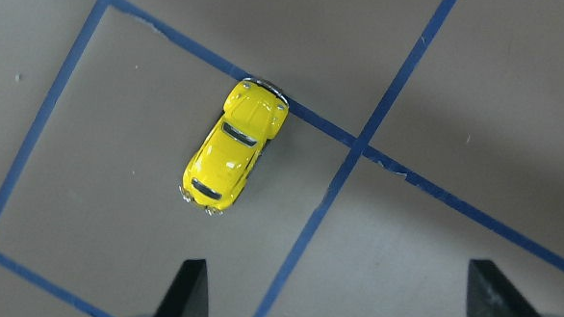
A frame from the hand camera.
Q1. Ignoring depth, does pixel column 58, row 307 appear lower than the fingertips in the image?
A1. Yes.

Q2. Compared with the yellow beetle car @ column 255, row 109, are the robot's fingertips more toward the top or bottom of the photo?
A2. The robot's fingertips are closer to the bottom edge than the yellow beetle car @ column 255, row 109.

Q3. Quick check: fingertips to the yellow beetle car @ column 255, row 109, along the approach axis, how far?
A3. The yellow beetle car @ column 255, row 109 is 16.0 cm ahead.

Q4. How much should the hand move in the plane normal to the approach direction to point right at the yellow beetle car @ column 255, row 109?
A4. Move the gripper 4.4 cm left and 4.2 cm up.

